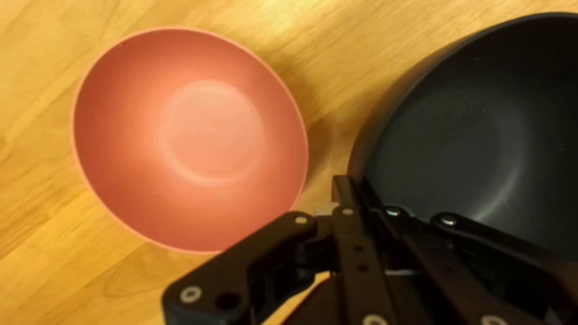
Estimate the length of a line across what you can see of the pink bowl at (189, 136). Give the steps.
True size ~ 16.9 cm
Edges: (95, 194), (279, 79)
Apparent size = sqrt((279 - 95)**2 + (194 - 79)**2) = 217 px
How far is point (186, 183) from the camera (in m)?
0.310
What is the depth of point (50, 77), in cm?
29.0
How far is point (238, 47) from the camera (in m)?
0.225
